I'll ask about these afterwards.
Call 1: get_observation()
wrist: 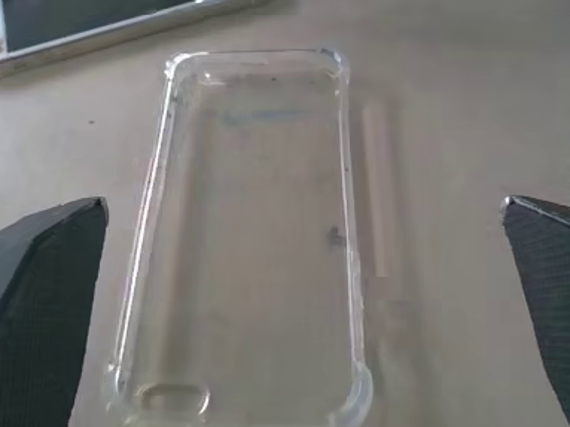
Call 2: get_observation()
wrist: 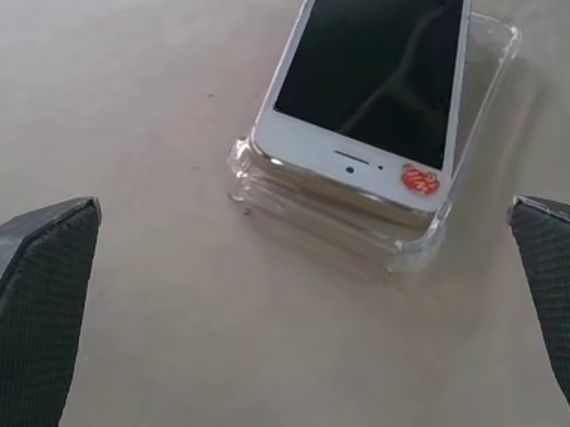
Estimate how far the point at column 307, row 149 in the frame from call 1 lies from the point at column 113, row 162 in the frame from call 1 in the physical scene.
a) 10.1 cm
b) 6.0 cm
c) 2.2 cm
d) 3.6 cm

b) 6.0 cm

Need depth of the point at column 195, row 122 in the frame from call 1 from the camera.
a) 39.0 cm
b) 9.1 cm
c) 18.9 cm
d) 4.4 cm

c) 18.9 cm

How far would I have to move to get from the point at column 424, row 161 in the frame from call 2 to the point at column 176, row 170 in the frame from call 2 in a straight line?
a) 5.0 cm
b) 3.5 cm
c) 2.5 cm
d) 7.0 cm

d) 7.0 cm

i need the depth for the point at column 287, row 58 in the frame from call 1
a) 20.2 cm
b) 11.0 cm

a) 20.2 cm

